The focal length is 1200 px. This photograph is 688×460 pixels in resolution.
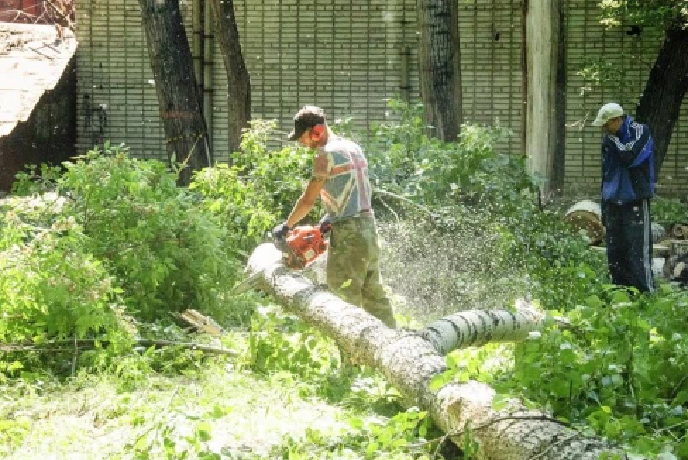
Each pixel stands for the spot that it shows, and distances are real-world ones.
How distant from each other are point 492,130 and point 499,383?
19.7 ft

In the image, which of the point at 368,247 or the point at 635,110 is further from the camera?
the point at 635,110

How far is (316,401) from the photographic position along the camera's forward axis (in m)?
7.55

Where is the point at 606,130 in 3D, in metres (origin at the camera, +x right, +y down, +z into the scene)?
(2.40, -0.91, 10.94)

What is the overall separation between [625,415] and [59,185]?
5791mm

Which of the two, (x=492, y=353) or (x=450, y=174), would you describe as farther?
(x=450, y=174)

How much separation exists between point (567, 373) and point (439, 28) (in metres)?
8.27

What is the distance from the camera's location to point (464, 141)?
11875 millimetres

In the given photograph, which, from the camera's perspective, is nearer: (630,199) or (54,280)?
(54,280)

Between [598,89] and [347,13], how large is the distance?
3832mm

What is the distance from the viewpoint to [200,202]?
1133 cm

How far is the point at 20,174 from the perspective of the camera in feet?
35.8

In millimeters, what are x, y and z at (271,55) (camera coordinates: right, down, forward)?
(-1081, -2593, 17851)

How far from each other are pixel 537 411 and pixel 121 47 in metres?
13.4

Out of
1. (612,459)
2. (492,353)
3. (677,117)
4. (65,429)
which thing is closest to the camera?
(612,459)

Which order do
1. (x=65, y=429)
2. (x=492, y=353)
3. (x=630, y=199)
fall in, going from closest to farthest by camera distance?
(x=65, y=429) → (x=492, y=353) → (x=630, y=199)

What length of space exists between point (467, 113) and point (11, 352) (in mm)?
10408

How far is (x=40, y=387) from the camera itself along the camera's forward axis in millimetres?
7844

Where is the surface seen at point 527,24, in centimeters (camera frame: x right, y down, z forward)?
(221, -246, 1439)

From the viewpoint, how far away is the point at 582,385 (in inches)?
236

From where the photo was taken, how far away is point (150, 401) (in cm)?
755

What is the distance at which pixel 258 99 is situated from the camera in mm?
17957

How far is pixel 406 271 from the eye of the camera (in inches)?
427
